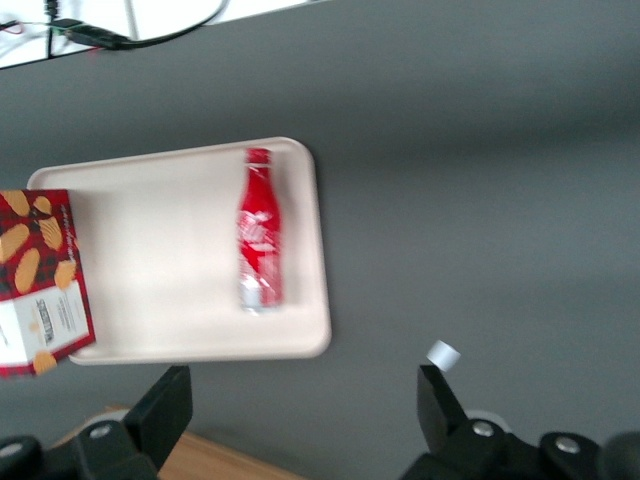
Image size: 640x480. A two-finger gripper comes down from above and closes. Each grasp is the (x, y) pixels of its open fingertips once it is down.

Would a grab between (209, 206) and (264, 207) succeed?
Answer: No

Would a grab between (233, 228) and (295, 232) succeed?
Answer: Yes

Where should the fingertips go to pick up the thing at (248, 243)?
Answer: [[236, 230], [292, 232]]

